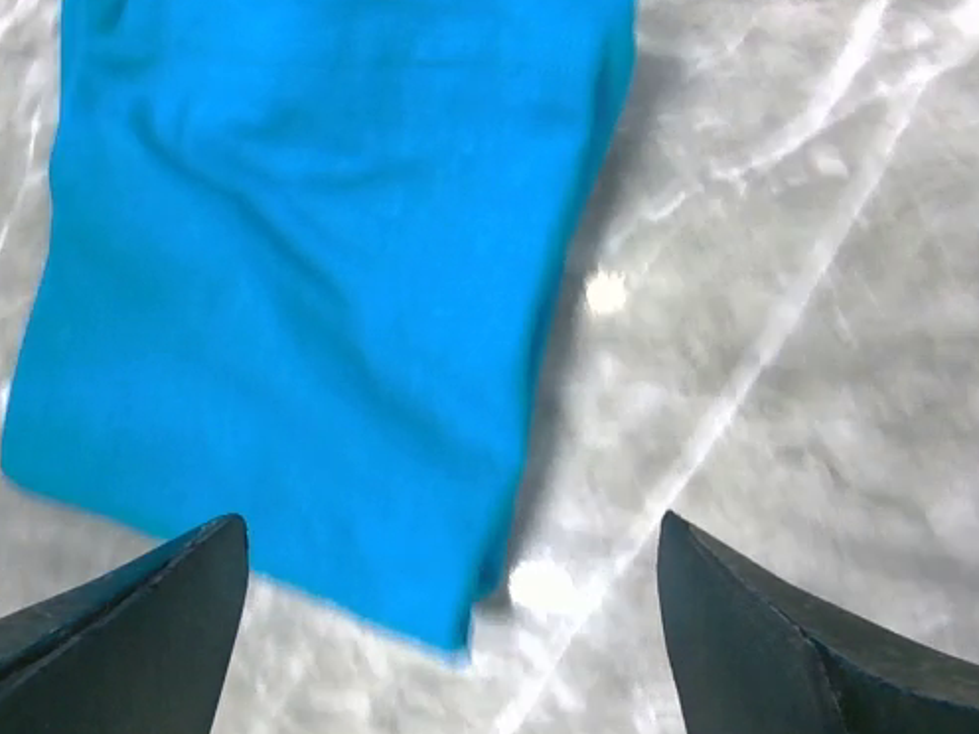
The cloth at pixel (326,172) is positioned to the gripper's left.
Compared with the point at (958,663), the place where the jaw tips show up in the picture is higher.
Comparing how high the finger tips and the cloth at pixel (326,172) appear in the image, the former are lower.
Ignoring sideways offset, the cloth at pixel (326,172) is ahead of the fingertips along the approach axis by 14.8 cm.
